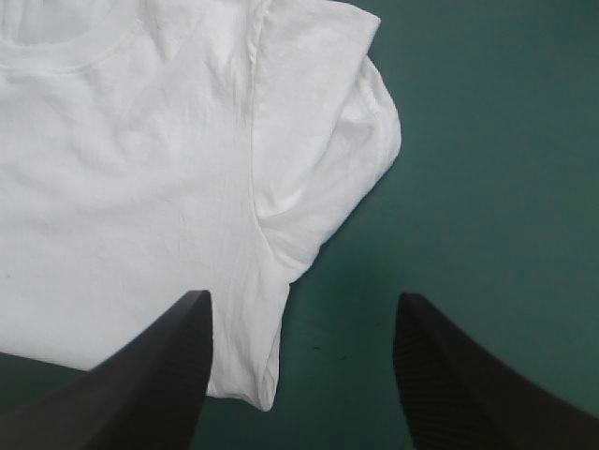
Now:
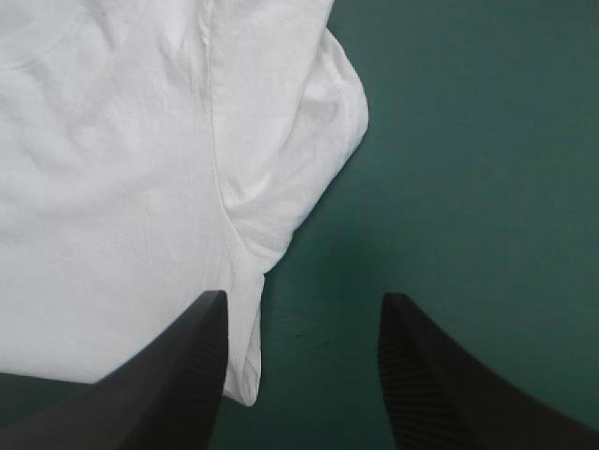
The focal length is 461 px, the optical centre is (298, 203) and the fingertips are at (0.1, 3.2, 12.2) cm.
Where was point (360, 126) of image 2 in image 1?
[392, 149]
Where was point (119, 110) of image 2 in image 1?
[164, 118]
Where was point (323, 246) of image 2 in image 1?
[348, 262]
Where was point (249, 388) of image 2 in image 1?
[267, 394]
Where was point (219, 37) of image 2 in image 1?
[265, 57]
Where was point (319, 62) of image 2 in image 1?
[357, 86]
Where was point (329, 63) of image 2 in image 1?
[367, 88]
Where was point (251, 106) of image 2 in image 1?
[289, 123]
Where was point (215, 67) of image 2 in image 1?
[259, 85]
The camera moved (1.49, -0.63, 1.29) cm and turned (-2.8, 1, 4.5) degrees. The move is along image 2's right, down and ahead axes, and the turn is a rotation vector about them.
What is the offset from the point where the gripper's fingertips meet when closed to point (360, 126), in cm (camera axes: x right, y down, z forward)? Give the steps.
Match in image 1: (392, 149)
Lens distortion: small
Without the rotation = (392, 149) rotated by (2.8, -1, -4.5) degrees = (379, 119)
Disparity in x = 379 - 360 = 19 px
Pixels from centre = 379 - 298 = 81 px
Depth = (focal length · move right - pixels from centre · move ahead) / disparity = (461 · 1.49 - 81 · 1.29) / 19 = (686.89 - 104.49) / 19 = 582.4 / 19 = 30.7 cm
Right of the camera = (x - centre x) · depth / focal length = (360 - 298) · 30.7 / 461 = 4.1 cm
Down from the camera = (y - centre y) · depth / focal length = (126 - 203) · 30.7 / 461 = -5.1 cm
Offset = (right, down, depth) - fingertips = (4.1, -5.1, 30.7) - (0.1, 3.2, 12.2) = (4.0, -8.3, 18.5) cm
Between the fingers? no
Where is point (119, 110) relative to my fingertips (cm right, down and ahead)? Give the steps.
Match in image 1: (164, 118)
Lens distortion: small
Without the rotation = (164, 118) rotated by (2.8, -1, -4.5) degrees = (147, 105)
Disparity in x = 147 - 119 = 28 px
Pixels from centre = 147 - 298 = -151 px
Depth = (focal length · move right - pixels from centre · move ahead) / disparity = (461 · 1.49 - (-151) · 1.29) / 28 = (686.89 - (-194.79)) / 28 = 881.68 / 28 = 31.5 cm
Right of the camera = (x - centre x) · depth / focal length = (119 - 298) · 31.5 / 461 = -12.2 cm
Down from the camera = (y - centre y) · depth / focal length = (110 - 203) · 31.5 / 461 = -6.4 cm
Offset = (right, down, depth) - fingertips = (-12.2, -6.4, 31.5) - (0.1, 3.2, 12.2) = (-12.3, -9.6, 19.3) cm
Between the fingers? no
